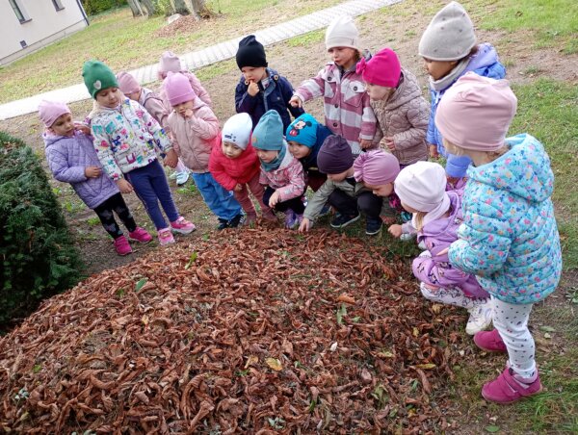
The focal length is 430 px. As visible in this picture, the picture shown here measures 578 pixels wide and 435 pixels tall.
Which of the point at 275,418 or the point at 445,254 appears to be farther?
the point at 445,254

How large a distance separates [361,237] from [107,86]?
2977 millimetres

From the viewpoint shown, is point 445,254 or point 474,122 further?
point 445,254

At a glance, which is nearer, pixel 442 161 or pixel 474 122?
pixel 474 122

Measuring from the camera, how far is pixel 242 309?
10.5 feet

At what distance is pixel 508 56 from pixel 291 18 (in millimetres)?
9003

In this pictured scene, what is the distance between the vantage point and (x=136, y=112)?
15.2 ft

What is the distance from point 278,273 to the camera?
3.65 metres

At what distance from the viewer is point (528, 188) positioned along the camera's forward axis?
205 centimetres

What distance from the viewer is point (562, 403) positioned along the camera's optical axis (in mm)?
2637

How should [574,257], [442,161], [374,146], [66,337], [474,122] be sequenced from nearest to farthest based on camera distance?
[474,122]
[66,337]
[574,257]
[374,146]
[442,161]

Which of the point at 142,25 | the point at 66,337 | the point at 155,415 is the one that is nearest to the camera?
the point at 155,415

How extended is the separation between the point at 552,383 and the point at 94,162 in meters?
4.59

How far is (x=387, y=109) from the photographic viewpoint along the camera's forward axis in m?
3.89

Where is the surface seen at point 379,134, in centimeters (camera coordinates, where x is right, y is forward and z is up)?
(88, 421, 81)

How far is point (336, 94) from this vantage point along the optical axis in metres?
4.36

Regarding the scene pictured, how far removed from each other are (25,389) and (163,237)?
2.70 meters

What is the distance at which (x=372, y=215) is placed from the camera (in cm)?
421

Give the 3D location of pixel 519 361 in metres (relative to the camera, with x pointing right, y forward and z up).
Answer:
(1.37, 2.57, -0.86)

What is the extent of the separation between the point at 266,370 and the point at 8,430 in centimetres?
152

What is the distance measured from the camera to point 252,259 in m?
3.87

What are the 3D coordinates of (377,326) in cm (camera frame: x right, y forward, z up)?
(65, 319, -81)

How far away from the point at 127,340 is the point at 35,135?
8771mm
